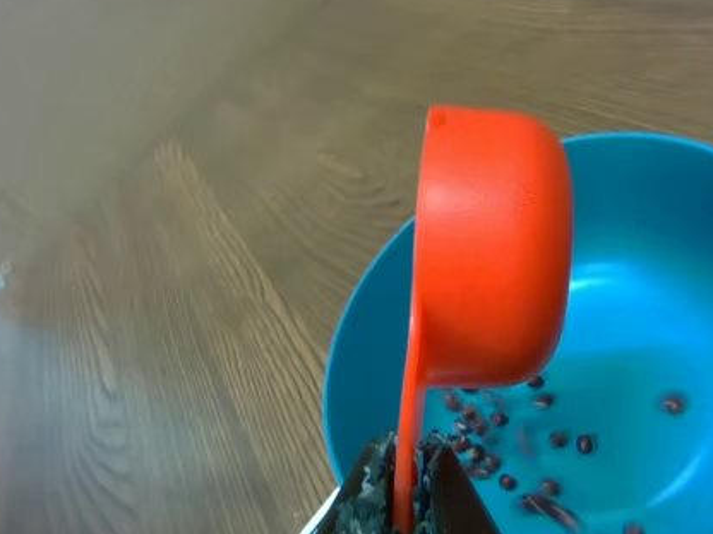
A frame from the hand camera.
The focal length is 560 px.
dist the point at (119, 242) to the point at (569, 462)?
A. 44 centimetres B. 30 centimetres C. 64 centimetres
C. 64 centimetres
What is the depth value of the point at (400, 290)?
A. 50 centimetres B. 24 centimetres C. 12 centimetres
B. 24 centimetres
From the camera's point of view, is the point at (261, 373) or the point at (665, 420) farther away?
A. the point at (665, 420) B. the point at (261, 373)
B. the point at (261, 373)
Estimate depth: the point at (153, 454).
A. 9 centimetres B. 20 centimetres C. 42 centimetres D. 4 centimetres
C. 42 centimetres
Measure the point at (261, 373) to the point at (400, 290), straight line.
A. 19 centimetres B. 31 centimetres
A. 19 centimetres
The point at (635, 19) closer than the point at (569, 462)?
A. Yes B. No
B. No
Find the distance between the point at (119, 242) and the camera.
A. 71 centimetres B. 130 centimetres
A. 71 centimetres
